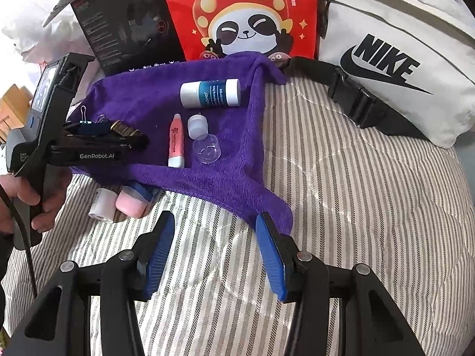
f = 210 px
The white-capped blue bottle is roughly 0.034 metres across.
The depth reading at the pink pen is 0.241 metres.
